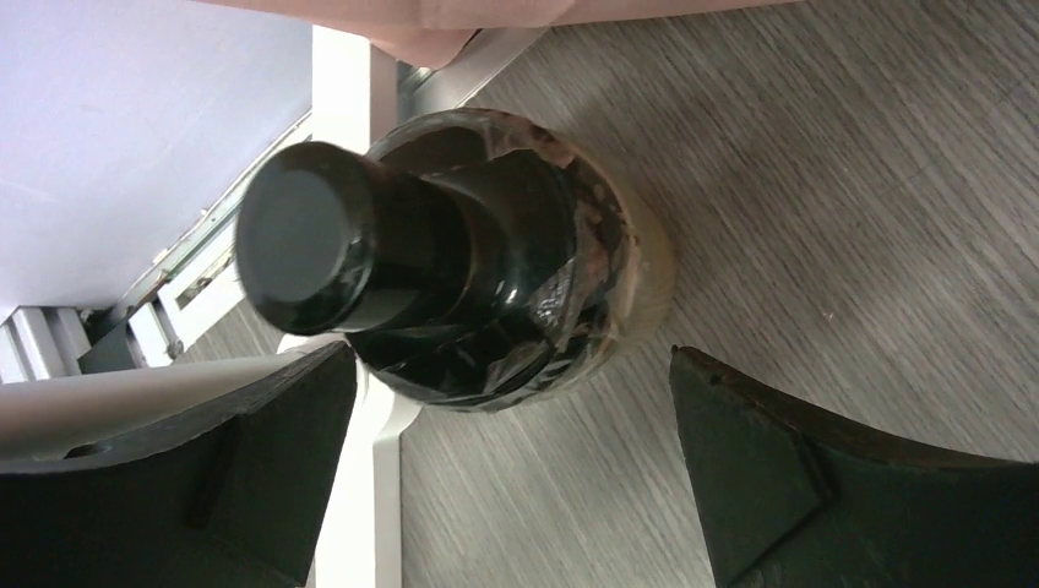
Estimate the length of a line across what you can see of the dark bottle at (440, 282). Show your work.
Physical size ≈ 5.3 cm
Opposite edges: (387, 383), (526, 121)
Apparent size = √((526 − 387)² + (383 − 121)²) = 297 px
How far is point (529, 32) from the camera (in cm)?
20.8
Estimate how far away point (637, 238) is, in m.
0.108
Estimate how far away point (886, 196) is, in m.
0.165
